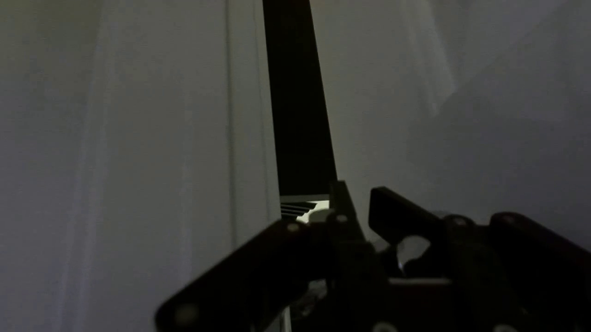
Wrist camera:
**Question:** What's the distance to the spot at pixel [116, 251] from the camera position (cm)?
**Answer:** The spot at pixel [116, 251] sits about 21.8 cm away.

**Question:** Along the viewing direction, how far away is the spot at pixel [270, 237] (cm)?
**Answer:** 11.4 cm or so.

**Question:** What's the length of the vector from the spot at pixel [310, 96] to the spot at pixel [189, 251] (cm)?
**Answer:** I get 53.6 cm.

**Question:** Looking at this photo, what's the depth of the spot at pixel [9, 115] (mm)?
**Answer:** Its depth is about 234 mm.

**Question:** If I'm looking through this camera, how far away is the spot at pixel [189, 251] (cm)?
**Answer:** 23.1 cm, roughly.

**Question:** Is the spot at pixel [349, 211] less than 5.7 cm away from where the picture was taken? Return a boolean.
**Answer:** false

